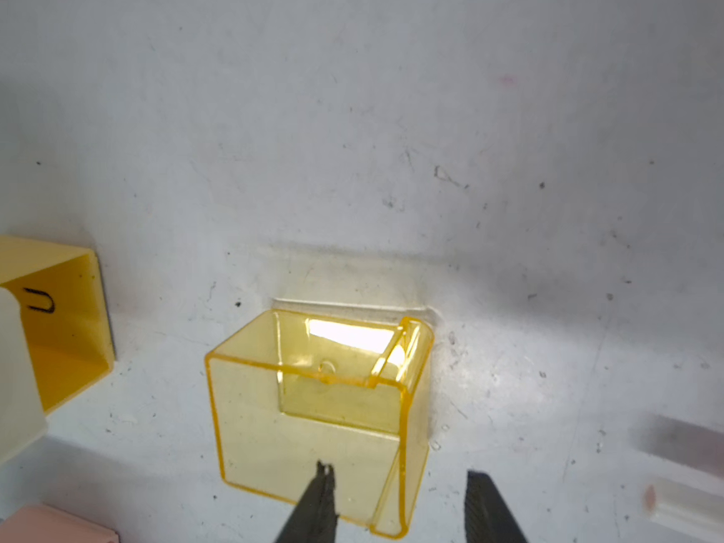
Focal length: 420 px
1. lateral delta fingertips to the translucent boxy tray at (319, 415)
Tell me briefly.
From here, 1.2 in left.
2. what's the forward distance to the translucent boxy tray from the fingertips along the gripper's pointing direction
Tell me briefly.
1.8 in from the fingertips.
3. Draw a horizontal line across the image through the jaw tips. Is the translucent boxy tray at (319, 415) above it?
Yes.
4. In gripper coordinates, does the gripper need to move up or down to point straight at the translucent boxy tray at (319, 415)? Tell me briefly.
Move the gripper down.
